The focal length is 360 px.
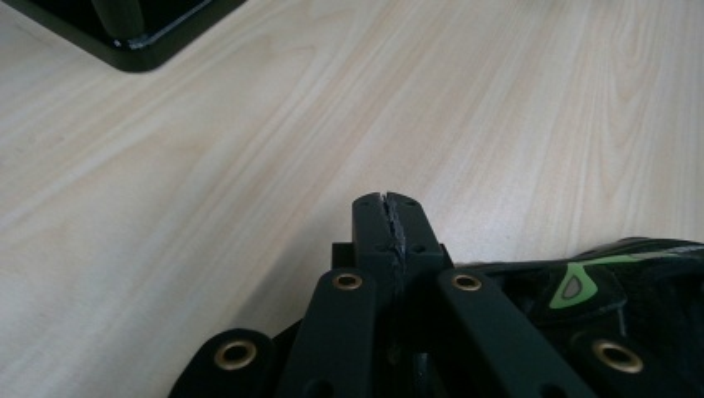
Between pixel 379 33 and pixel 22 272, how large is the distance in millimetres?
190

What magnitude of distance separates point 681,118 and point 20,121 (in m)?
0.350

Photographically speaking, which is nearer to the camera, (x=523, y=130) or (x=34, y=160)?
(x=34, y=160)

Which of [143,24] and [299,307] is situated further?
[143,24]

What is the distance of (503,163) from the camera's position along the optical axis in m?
0.180

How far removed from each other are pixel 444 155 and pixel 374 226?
0.096 metres

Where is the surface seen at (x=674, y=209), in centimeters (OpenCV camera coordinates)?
(17.2, 0.6, 19.1)

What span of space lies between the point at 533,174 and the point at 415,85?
0.076 m

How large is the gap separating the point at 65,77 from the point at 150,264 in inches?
3.62

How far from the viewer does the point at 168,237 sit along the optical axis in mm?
129

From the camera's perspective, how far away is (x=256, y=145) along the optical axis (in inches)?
6.07

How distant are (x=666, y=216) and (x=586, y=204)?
4.9cm

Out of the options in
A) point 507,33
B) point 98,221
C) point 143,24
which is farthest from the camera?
point 507,33

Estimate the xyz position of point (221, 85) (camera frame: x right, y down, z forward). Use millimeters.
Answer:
(-60, -52, 164)

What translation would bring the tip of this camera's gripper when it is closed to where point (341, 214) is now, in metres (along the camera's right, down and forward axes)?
(-0.014, -0.001, 0.035)

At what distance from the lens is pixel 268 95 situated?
167 mm

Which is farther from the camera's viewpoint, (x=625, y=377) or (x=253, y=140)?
(x=253, y=140)

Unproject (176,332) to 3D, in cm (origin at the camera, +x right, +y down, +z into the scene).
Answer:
(-5.7, 4.4, 11.7)

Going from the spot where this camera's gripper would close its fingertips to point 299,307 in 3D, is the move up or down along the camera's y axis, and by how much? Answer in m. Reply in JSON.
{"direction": "down", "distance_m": 0.031}

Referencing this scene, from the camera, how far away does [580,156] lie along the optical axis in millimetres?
194

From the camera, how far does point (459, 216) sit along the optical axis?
16.0cm

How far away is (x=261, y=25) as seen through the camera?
186 millimetres

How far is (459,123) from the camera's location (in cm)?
18.5

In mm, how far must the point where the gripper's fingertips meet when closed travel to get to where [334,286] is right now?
46

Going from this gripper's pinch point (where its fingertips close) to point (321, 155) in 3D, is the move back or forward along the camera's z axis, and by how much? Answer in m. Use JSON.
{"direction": "forward", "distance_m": 0.045}

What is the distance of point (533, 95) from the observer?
0.683 ft

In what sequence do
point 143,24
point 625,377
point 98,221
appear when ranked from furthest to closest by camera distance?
1. point 143,24
2. point 98,221
3. point 625,377
